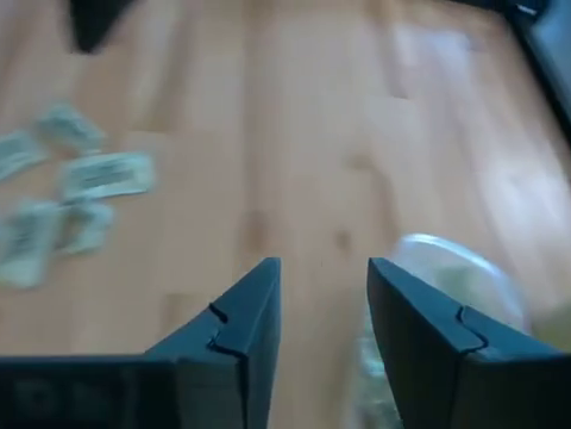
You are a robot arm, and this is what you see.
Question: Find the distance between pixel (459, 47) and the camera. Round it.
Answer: Approx. 46 cm

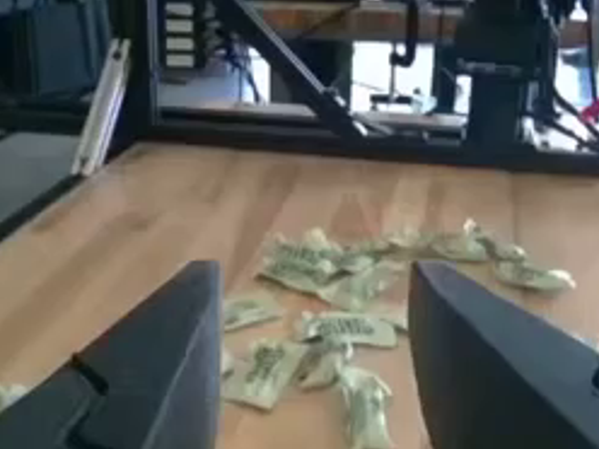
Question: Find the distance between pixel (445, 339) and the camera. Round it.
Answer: Approx. 10 cm

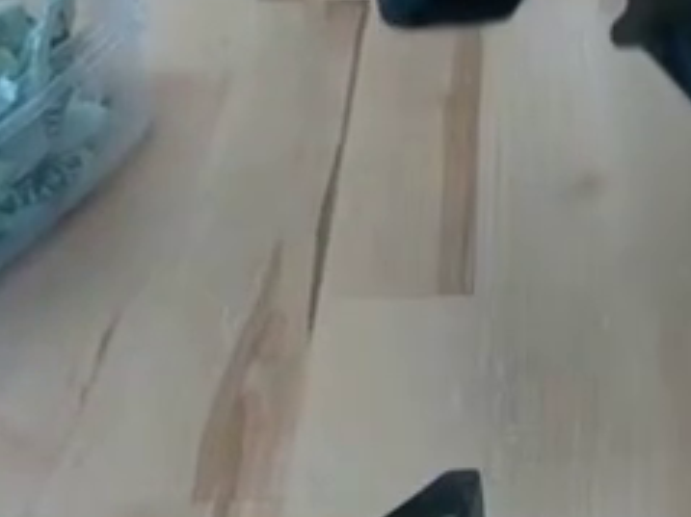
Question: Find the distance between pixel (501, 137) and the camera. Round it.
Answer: Approx. 31 cm

